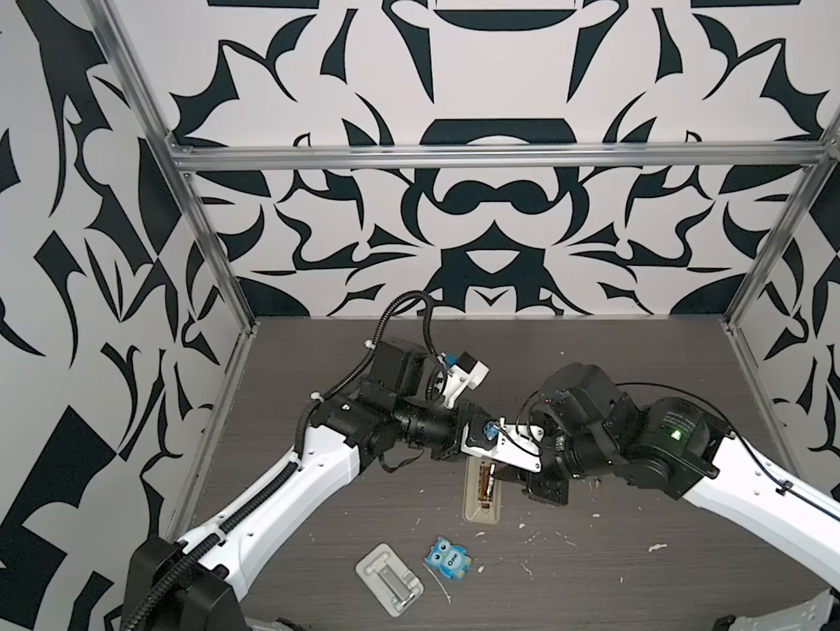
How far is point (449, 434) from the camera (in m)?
0.662
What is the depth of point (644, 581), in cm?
85.4
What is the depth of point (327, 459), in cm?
52.8
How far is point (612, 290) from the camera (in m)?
1.216
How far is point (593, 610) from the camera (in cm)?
82.0
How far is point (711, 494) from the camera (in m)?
0.447
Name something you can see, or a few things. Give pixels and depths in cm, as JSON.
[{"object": "white phone stand", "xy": [396, 587], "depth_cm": 82.1}]
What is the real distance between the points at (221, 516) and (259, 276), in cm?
83.7
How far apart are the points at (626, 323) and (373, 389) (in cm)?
82.2
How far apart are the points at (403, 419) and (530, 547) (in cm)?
39.3
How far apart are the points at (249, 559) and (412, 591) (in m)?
0.418
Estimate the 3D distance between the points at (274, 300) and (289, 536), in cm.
85.5
